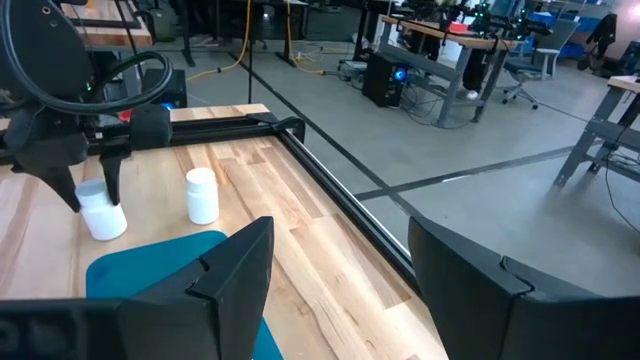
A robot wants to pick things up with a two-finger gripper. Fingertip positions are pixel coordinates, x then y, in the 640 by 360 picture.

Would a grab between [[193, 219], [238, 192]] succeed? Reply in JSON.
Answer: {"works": false, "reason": "misses"}

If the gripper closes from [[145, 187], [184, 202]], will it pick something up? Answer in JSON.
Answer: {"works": false, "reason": "finger_hits_object"}

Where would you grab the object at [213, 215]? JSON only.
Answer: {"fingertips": [[178, 196], [224, 192]]}

